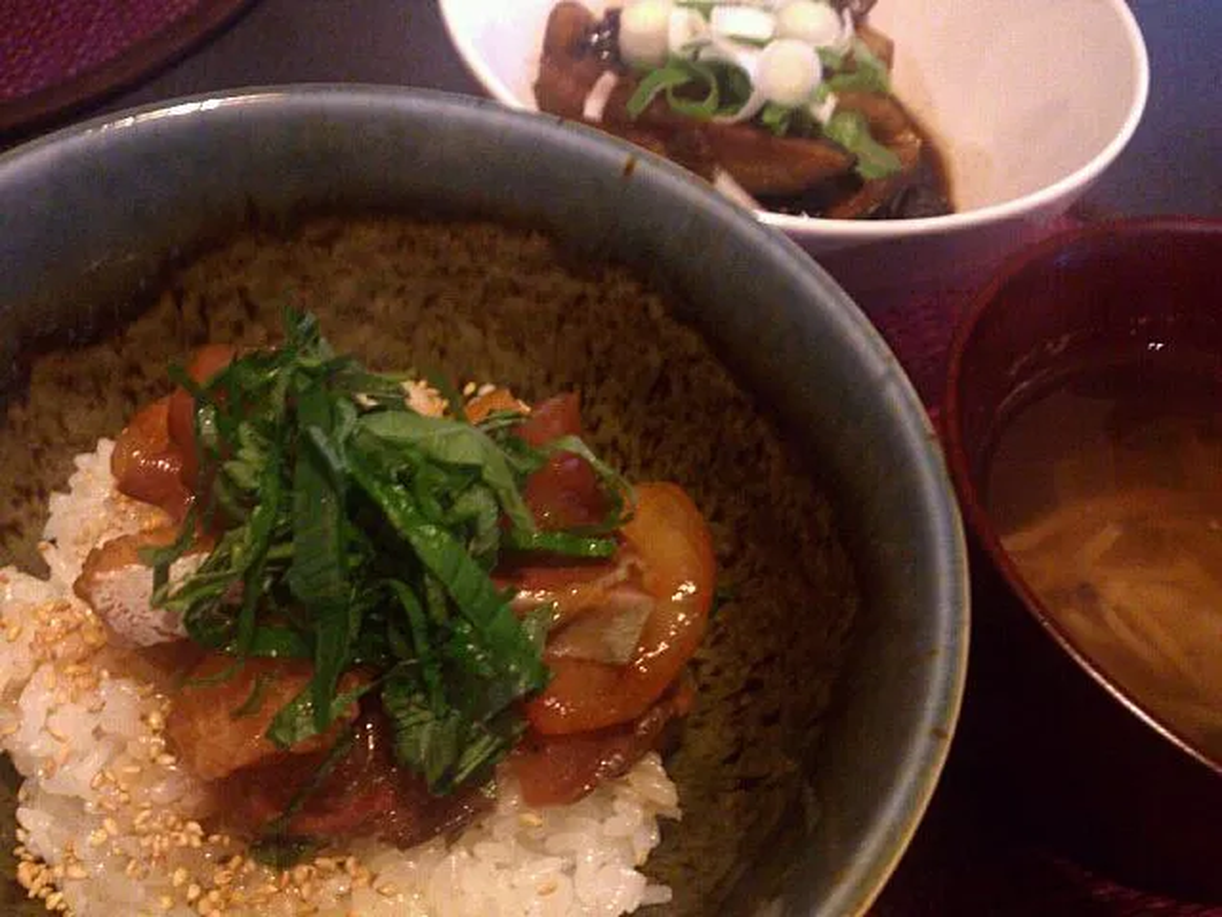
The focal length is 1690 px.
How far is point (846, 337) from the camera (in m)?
0.25
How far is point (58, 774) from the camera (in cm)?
26.1
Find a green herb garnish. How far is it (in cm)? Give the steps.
Pixel: (371, 553)
Opposite edges: (226, 369), (516, 740)
Span in pixels = √((516 − 226)² + (740 − 369)²) = 471 px
Real span ≈ 6.8 cm
Distance from the camera = focal length × real span ÷ span in pixels = 1690 × 6.8 ÷ 471 = 24.4 cm
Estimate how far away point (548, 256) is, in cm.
27.9
